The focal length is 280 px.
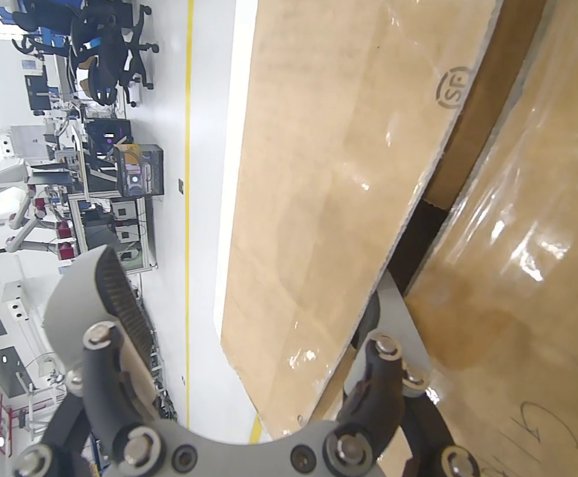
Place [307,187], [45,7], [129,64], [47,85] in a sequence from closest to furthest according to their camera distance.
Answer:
[307,187] → [45,7] → [129,64] → [47,85]

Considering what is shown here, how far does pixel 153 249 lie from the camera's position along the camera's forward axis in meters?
3.373

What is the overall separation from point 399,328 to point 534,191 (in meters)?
0.054

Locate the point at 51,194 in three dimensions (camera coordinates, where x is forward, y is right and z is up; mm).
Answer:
(2647, -2528, 490)

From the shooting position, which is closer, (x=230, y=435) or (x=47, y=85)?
(x=230, y=435)

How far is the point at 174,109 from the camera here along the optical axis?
2126 millimetres

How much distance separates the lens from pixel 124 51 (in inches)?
91.41

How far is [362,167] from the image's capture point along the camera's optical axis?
4.38 inches

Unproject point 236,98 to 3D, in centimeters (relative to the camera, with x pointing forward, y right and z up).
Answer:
(45.3, -8.4, 22.4)

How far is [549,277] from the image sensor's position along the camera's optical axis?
0.256 feet

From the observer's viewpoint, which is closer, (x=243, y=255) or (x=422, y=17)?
(x=422, y=17)

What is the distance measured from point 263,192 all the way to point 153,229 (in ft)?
11.431

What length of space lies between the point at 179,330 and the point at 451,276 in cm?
354.0

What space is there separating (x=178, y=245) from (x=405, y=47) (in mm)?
2746

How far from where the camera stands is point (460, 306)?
0.318 feet

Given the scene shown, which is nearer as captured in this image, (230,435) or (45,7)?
(45,7)

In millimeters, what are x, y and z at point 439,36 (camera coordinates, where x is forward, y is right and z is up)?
(86, 43, 57)

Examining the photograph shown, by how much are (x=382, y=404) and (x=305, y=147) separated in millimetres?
105

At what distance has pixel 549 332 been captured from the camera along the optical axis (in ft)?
0.259

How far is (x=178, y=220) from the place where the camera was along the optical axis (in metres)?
2.483

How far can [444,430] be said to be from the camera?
0.077m

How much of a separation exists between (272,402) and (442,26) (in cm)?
20.8

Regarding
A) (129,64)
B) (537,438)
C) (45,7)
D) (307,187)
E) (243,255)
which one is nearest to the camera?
(537,438)
